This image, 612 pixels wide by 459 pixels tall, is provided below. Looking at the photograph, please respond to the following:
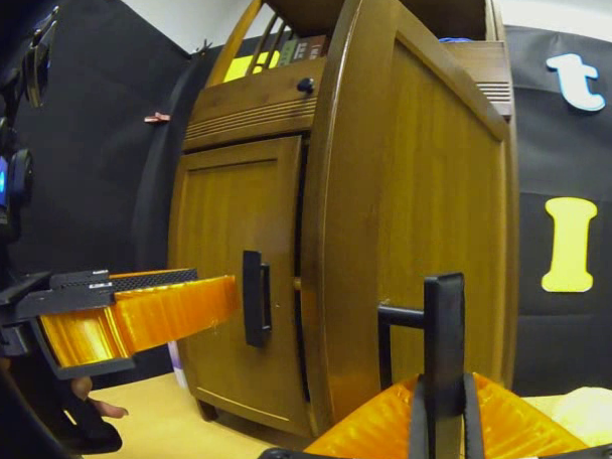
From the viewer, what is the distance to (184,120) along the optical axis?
1.230 metres

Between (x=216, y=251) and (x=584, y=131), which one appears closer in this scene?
(x=216, y=251)

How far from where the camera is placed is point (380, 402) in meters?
0.108

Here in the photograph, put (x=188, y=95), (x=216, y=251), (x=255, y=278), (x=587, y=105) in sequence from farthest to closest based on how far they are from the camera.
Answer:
(x=188, y=95) > (x=587, y=105) > (x=216, y=251) > (x=255, y=278)

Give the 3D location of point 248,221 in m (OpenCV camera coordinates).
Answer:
(-0.089, -0.012, 0.487)

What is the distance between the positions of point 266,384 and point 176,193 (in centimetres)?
39.6

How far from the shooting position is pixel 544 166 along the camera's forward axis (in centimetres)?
71.8

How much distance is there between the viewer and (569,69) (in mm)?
683

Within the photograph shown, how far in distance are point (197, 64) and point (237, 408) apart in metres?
1.480

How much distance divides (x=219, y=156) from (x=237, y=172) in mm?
57

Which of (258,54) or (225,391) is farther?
(258,54)

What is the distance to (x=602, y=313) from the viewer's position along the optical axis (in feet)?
1.975

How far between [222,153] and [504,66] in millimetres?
453

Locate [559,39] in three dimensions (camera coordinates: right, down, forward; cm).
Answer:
(82.7, -83.8, 72.6)

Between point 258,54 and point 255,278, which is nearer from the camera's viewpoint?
point 255,278

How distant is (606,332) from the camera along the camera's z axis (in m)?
0.588

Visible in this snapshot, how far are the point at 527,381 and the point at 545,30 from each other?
4.756 feet

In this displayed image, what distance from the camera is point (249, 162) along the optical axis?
1.623ft

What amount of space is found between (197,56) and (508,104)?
1501mm

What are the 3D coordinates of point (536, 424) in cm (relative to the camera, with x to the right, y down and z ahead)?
(6.4, 7.4, 6.6)

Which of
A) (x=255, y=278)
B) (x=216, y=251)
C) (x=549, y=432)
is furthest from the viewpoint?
(x=216, y=251)

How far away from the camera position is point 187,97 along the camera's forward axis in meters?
1.256

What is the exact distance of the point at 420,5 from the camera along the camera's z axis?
63.7cm
